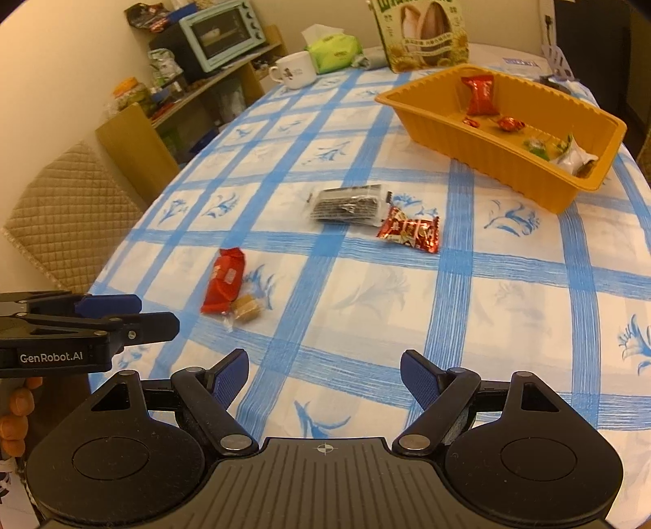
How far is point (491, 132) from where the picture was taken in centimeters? 33.1 centimetres
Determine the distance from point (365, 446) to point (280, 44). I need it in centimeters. 167.7 centimetres
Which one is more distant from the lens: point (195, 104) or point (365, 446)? Point (195, 104)
